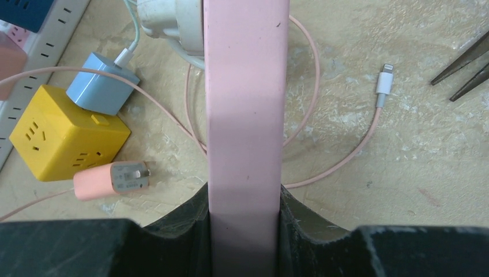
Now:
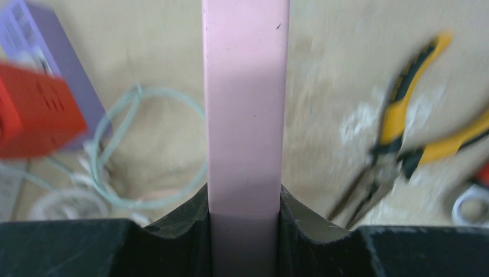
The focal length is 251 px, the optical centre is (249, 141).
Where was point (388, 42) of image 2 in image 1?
out of view
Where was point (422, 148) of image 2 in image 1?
out of view
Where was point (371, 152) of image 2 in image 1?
out of view
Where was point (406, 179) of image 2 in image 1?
out of view
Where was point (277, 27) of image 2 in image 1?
moved
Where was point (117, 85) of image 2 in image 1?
out of view
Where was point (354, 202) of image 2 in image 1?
[477, 64]
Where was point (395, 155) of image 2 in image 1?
out of view
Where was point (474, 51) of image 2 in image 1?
out of view
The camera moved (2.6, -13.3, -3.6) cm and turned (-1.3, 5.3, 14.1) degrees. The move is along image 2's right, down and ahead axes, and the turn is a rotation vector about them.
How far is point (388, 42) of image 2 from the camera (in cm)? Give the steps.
Match in image 1: out of view, so can't triangulate
Depth ≈ 19.2 cm
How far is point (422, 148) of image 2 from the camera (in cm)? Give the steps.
Match in image 1: out of view, so can't triangulate
Depth ≈ 18.1 cm
